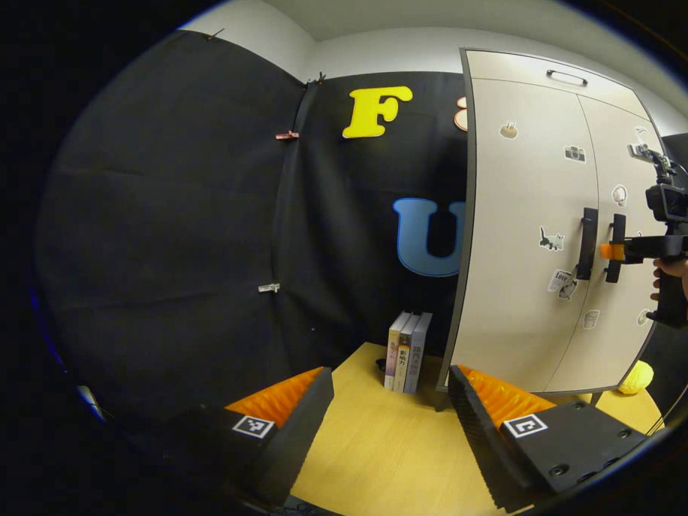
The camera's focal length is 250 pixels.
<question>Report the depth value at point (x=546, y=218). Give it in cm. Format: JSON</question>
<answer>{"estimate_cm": 31.0}</answer>
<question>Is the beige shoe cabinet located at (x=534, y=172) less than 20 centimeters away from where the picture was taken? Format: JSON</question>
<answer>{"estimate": false}</answer>
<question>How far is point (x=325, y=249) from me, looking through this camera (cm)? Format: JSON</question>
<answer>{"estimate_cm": 95.8}</answer>
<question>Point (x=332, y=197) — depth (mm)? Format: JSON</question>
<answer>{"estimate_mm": 901}</answer>
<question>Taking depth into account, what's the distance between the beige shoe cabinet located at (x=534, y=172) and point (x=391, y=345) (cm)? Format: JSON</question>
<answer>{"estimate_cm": 57.9}</answer>
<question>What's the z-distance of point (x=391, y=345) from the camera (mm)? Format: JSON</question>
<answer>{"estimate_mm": 598}</answer>
